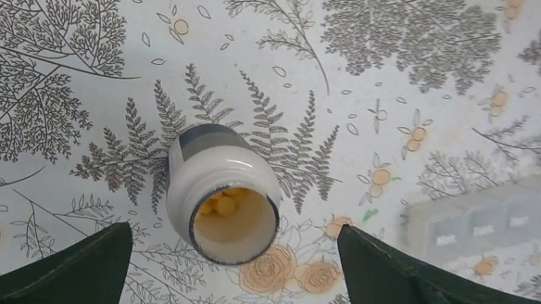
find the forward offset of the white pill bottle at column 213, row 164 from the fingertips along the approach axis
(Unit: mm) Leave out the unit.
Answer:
17
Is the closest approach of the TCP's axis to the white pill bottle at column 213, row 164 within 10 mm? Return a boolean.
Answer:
False
